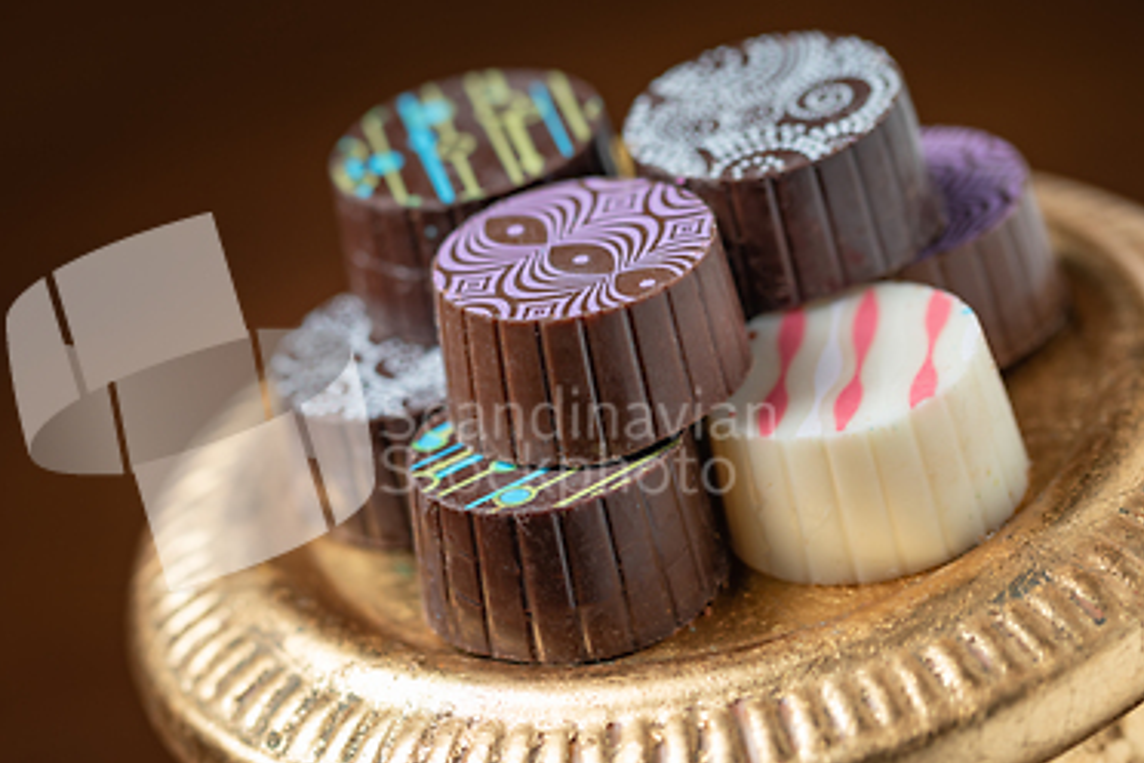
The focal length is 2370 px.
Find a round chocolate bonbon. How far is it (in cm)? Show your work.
Location: (794, 161)
Endpoints: (665, 75), (924, 247)
Size in the image = sqrt((924 - 665)^2 + (247 - 75)^2) = 311 px
Actual size: about 2.9 cm
Depth = focal length * actual size / size in the image = 2370 * 2.9 / 311 = 22.1 cm
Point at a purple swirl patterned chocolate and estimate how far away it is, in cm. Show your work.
Location: (585, 321)
Endpoints: (447, 373), (727, 269)
Size in the image = sqrt((727 - 447)^2 + (373 - 269)^2) = 299 px
Actual size: about 2.6 cm
Depth = focal length * actual size / size in the image = 2370 * 2.6 / 299 = 20.6 cm
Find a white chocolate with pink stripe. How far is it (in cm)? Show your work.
Location: (868, 438)
Endpoints: (736, 549), (982, 343)
Size in the image = sqrt((982 - 736)^2 + (549 - 343)^2) = 321 px
Actual size: about 2.8 cm
Depth = focal length * actual size / size in the image = 2370 * 2.8 / 321 = 20.7 cm
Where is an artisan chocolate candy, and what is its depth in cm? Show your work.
Location: (564, 552)
Endpoints: (416, 546), (727, 558)
Size in the image = sqrt((727 - 416)^2 + (558 - 546)^2) = 311 px
Actual size: about 2.7 cm
Depth = focal length * actual size / size in the image = 2370 * 2.7 / 311 = 20.6 cm
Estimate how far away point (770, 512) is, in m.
0.212
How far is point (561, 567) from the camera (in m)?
0.205
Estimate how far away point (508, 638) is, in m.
0.211
